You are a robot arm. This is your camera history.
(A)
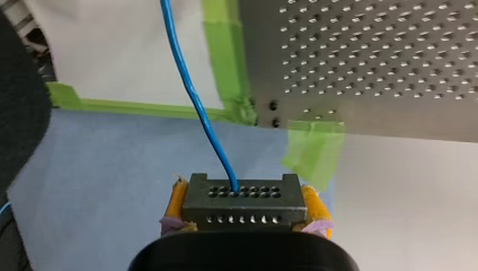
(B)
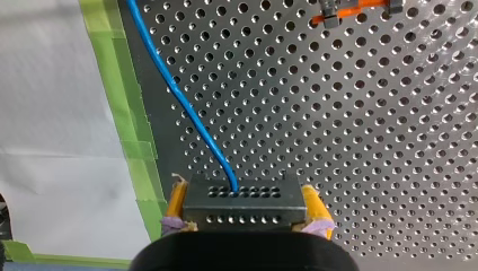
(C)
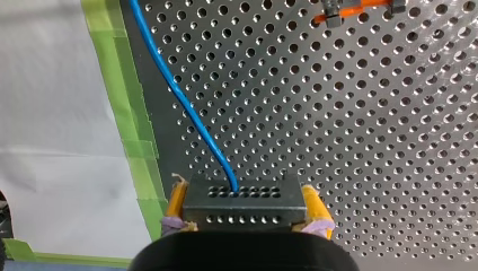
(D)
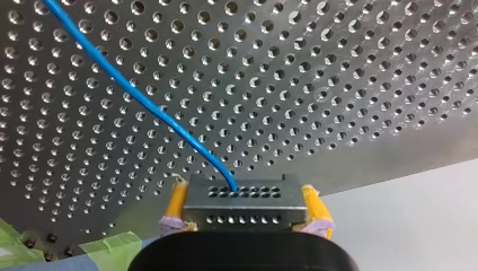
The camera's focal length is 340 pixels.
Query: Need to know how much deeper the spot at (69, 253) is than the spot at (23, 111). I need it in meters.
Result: 0.129
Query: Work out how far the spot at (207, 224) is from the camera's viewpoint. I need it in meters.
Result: 0.117
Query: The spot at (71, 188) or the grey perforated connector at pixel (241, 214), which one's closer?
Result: grey perforated connector at pixel (241, 214)
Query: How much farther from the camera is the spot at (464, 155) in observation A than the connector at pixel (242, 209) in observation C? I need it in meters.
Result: 0.550
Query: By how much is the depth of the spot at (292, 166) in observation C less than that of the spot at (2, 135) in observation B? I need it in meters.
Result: 0.069
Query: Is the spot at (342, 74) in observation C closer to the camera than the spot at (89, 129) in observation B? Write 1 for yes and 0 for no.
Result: 1
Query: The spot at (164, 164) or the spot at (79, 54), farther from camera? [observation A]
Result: spot at (164, 164)
